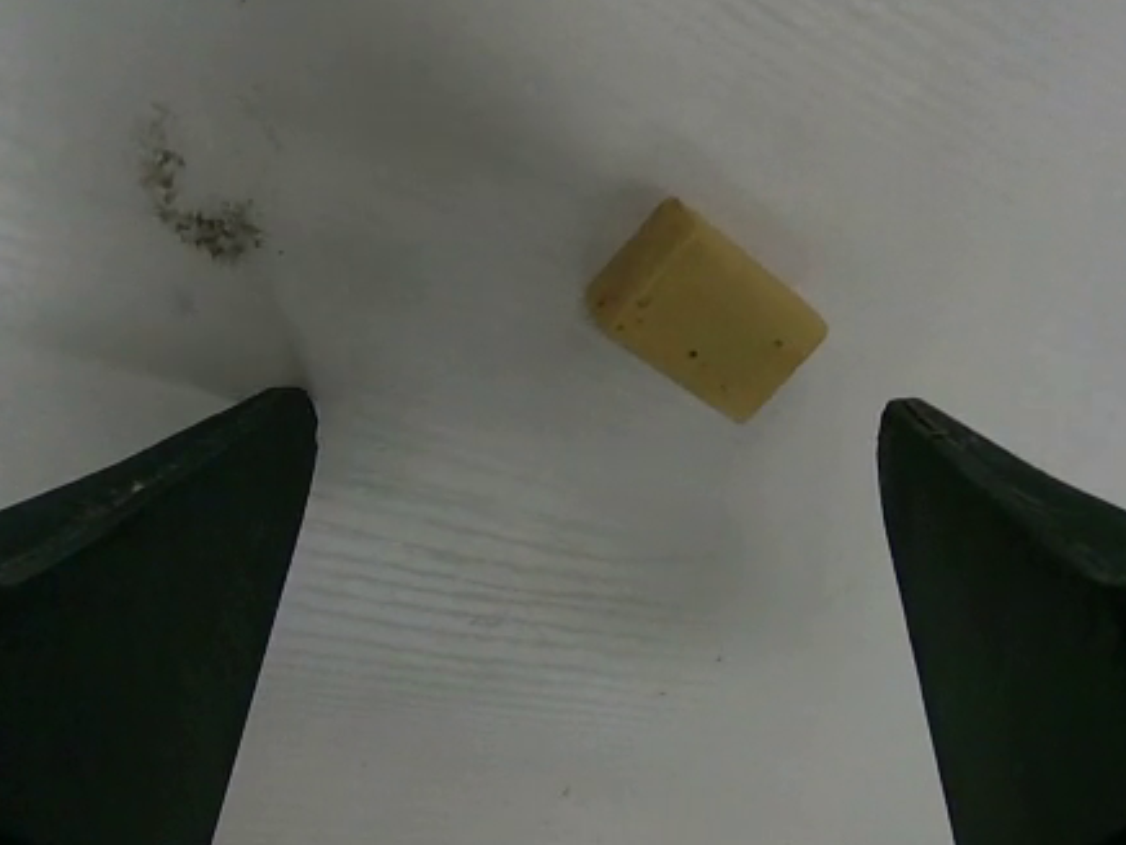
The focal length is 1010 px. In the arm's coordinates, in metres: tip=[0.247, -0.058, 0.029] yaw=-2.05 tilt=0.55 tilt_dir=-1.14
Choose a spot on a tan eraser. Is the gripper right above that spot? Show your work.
Tan eraser: pixel (706, 308)
Going straight down, the gripper lands at: (562, 367)
Error right in the image ≈ 0.019 m
Error up in the image ≈ 0.014 m
Image right, in the arm's axes = (cos(yaw), sin(yaw)) = (cos(-2.05), sin(-2.05)) = (-0.461, -0.887)
Image up, in the arm's axes = (-sin(yaw), cos(yaw)) = (0.887, -0.461)
Move = error right * image right + error up * image up = 0.019 * (-0.461, -0.887) + 0.014 * (0.887, -0.461) = (0.004, -0.023) m
Goal = tip + move = (0.247, -0.058) + (0.004, -0.023) = (0.251, -0.081) m
Distance to move = sqrt(0.004^2 + (-0.023)^2) = 0.023 m
Lined up (within 0.02 m)? 0.023 >= 0.02, so no
